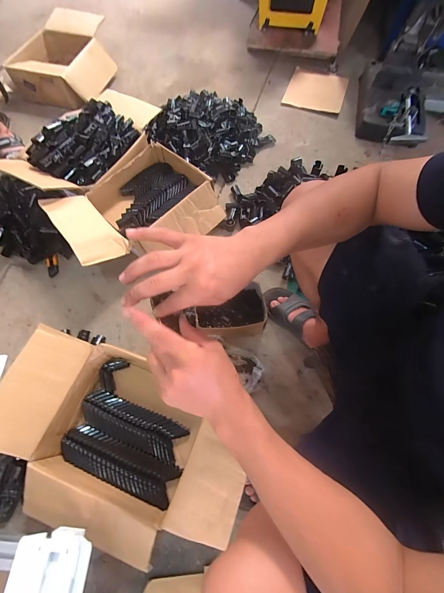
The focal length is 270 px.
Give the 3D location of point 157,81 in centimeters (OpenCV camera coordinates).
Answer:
(-32.3, -106.9, 136.6)

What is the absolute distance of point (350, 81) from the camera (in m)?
1.335

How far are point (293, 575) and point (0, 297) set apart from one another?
1025mm

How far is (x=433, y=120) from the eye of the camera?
4.117 feet

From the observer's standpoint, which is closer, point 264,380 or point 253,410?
point 253,410

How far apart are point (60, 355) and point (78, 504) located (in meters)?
0.316

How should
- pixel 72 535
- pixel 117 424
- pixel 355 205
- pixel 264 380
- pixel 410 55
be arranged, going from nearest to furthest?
pixel 355 205, pixel 72 535, pixel 117 424, pixel 264 380, pixel 410 55

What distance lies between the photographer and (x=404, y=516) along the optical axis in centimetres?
37.4

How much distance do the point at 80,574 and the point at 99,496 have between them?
11.4cm

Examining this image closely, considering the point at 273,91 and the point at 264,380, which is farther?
the point at 273,91

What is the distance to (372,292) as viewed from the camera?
496mm

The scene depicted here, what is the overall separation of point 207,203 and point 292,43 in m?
1.191

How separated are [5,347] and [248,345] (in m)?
0.724

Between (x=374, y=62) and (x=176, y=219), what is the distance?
1.367m

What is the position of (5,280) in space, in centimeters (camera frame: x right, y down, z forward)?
(-71.4, -5.4, 90.5)

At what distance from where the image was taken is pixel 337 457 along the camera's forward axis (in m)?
0.442

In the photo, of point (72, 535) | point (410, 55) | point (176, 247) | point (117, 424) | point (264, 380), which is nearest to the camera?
point (176, 247)

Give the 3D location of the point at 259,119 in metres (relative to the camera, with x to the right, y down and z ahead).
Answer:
(0.159, -0.743, 1.154)

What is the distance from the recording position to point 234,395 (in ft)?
1.072

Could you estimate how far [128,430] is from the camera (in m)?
0.691

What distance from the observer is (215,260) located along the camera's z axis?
1.071 feet

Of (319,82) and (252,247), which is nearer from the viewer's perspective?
(252,247)

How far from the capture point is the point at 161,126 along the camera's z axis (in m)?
1.075
